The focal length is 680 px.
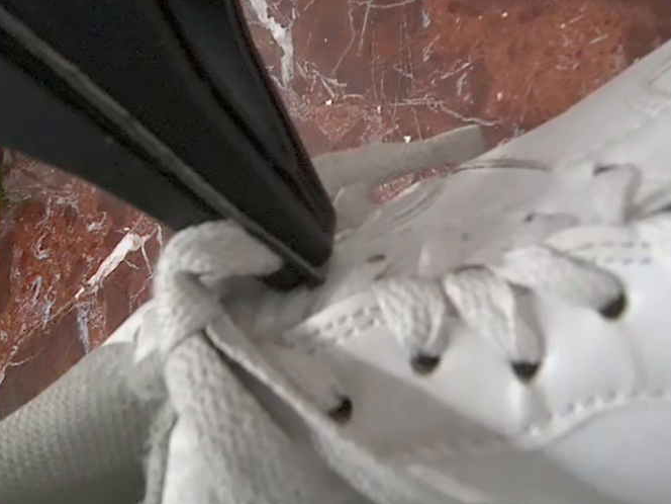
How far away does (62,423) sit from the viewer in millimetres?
150

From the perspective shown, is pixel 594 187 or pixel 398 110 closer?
pixel 594 187

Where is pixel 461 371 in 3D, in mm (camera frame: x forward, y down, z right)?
(90, 14, 16)

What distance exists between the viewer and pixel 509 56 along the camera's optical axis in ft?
0.687

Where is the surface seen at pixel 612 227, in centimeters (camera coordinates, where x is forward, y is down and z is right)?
(9.1, -0.3, 3.7)

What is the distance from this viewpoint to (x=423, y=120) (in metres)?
0.224

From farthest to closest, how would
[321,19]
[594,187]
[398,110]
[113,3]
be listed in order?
[321,19] → [398,110] → [594,187] → [113,3]

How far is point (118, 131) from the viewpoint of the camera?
8.4 centimetres

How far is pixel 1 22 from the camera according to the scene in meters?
0.074

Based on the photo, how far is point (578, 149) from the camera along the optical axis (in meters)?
0.117

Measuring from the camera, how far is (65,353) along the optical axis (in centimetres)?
32.1

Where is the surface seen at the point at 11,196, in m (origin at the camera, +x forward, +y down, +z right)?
(0.414, -0.033, -0.199)

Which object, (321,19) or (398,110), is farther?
(321,19)

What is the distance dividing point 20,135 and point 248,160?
28mm

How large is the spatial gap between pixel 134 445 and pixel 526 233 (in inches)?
3.95

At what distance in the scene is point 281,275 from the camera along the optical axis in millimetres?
103

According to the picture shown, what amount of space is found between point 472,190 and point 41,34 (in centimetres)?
7.5

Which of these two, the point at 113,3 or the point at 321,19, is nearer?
the point at 113,3

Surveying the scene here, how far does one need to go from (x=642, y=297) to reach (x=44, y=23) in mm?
77

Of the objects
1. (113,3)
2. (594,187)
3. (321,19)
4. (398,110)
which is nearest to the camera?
(113,3)

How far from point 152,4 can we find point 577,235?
0.060m

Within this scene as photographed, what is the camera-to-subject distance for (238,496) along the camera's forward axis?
3.46 inches

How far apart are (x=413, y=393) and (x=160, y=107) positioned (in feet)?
0.154
